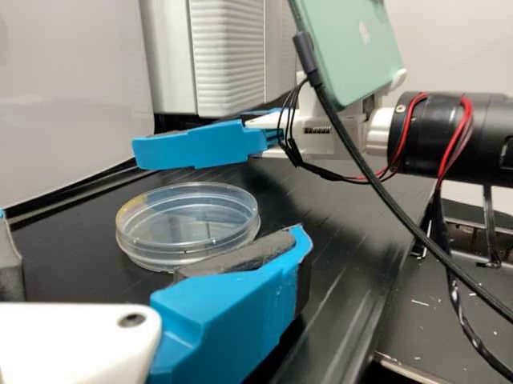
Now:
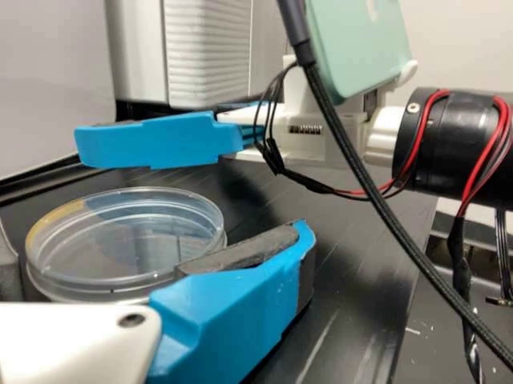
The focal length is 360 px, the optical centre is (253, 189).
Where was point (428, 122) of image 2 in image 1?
[412, 119]
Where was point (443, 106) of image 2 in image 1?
[423, 106]
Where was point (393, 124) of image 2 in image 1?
[386, 122]
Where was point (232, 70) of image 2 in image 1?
[249, 81]
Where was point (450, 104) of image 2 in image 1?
[428, 104]
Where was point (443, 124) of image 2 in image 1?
[423, 120]
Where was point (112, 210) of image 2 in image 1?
[170, 201]
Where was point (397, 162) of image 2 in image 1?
[390, 152]
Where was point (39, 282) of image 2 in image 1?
[131, 250]
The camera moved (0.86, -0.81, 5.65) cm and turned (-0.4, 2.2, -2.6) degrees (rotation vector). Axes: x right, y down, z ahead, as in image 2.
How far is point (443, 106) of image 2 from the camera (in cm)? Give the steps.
Match in image 1: (423, 106)
Lens distortion: small
With the camera's turn undone = (423, 106) rotated by (0.4, -2.2, 2.6) degrees = (410, 112)
Shift in x = 410 - 443 = -33 px
Pixels from centre = 410 - 253 = 157 px
Depth = (focal length * move right - pixels from centre * move ahead) / shift = (360 * 0.86 - 157 * 5.65) / (-33) = (309.6 - 887.05) / (-33) = -577.45 / (-33) = 17.5 cm
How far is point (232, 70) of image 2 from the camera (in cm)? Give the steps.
Match in image 1: (249, 81)
Lens distortion: small
With the camera's turn undone = (249, 81) rotated by (0.4, -2.2, 2.6) degrees = (240, 78)
Shift in x = 240 - 232 = 8 px, too small to triangulate
Depth ~ 43.9 cm
